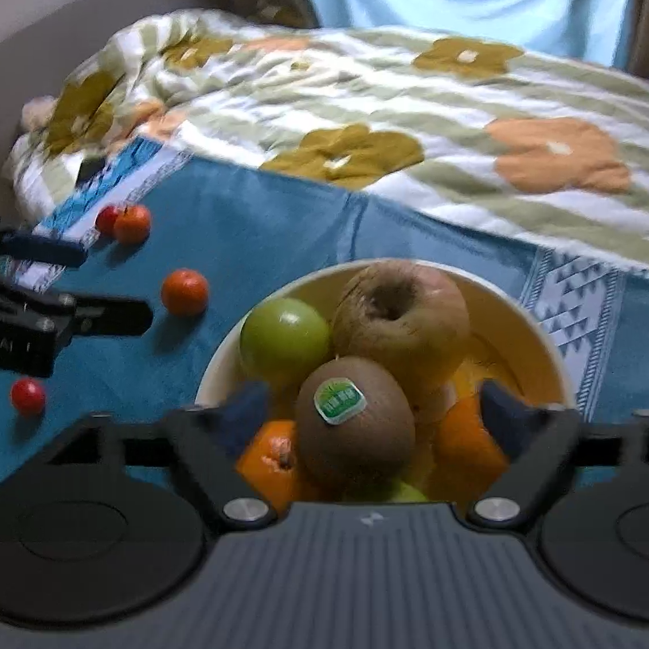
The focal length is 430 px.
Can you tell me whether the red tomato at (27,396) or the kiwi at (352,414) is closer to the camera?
The kiwi is the nearer one.
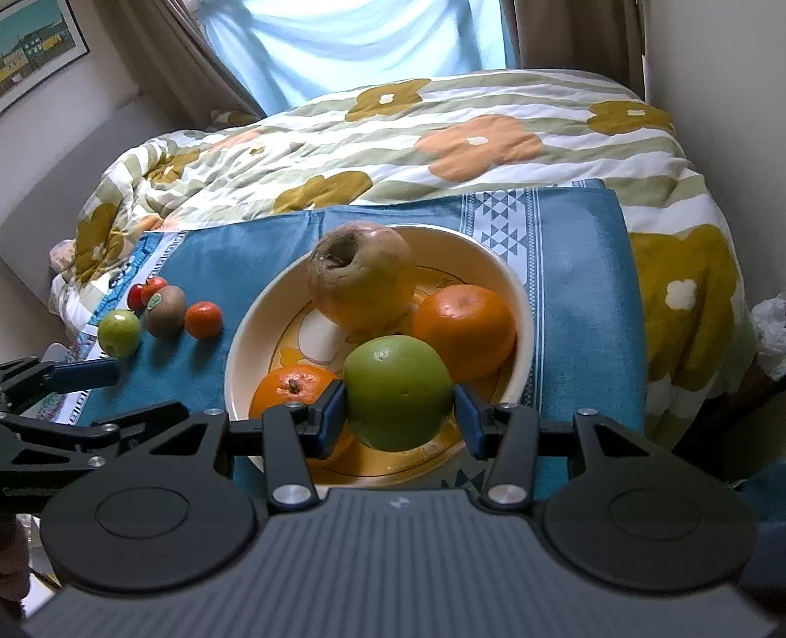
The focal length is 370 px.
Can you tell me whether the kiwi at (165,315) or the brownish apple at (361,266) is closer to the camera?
The brownish apple is the nearer one.
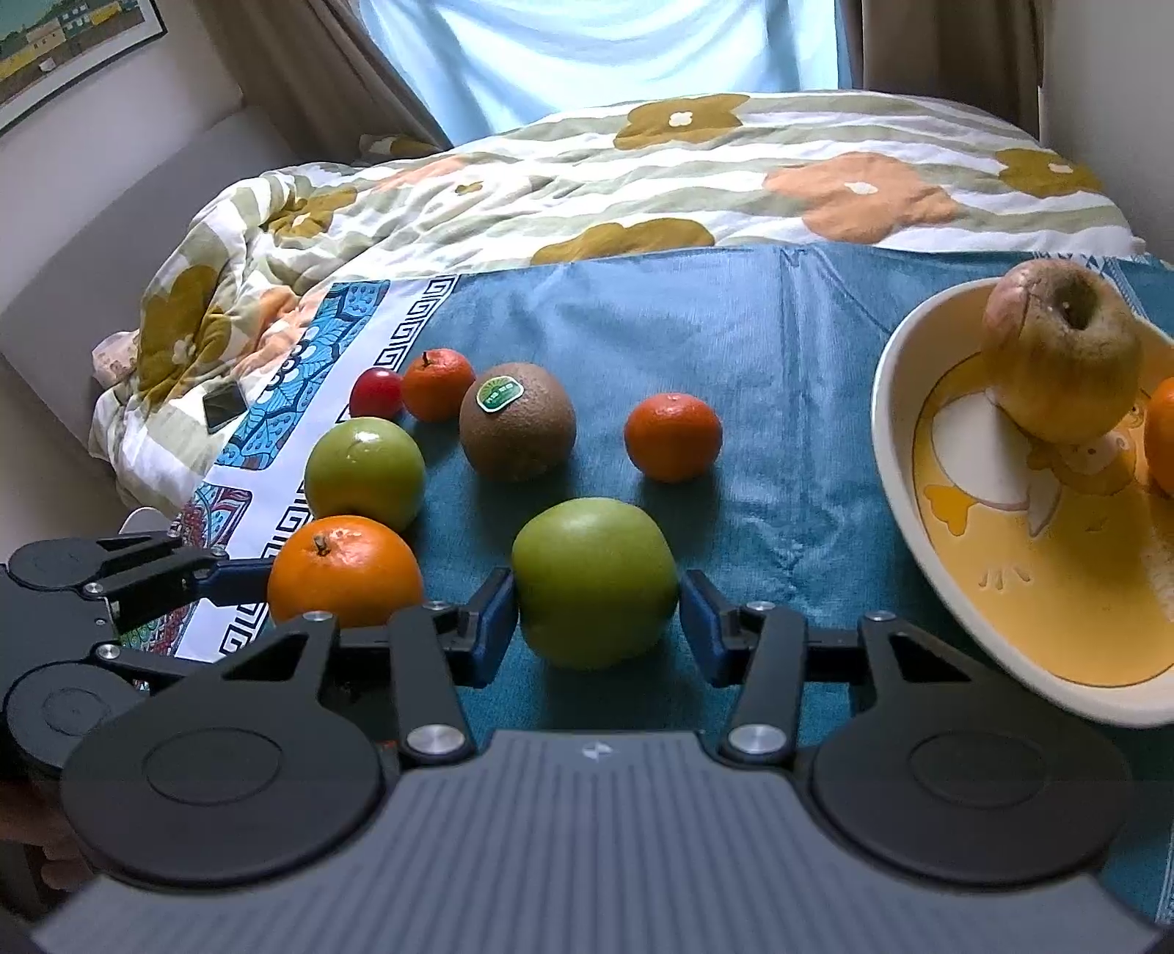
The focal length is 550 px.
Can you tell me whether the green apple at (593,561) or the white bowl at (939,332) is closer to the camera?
The green apple is the nearer one.
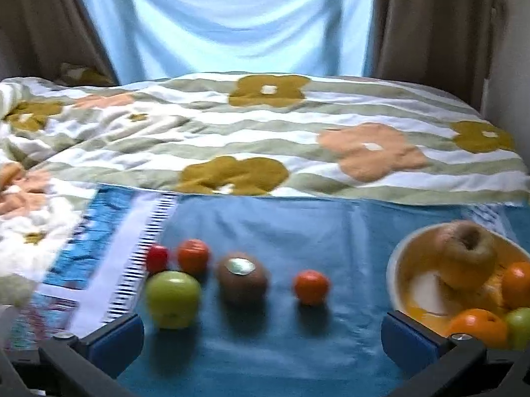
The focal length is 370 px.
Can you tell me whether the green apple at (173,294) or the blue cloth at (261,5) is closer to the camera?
The green apple is the nearer one.
